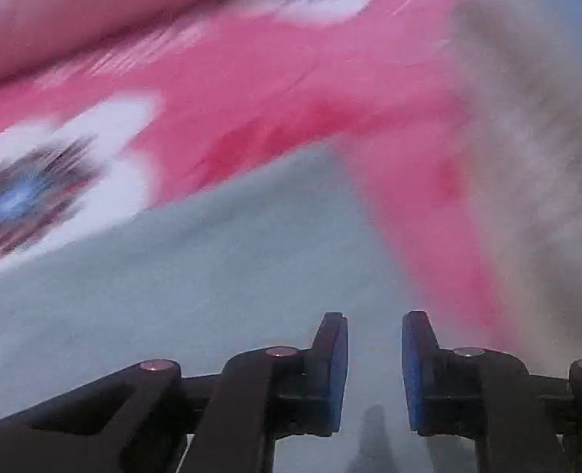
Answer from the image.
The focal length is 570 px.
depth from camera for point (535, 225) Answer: ~172 millimetres
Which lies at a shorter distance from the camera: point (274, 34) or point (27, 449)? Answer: point (27, 449)
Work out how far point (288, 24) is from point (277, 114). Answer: ~158 millimetres
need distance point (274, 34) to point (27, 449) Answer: ~493 millimetres
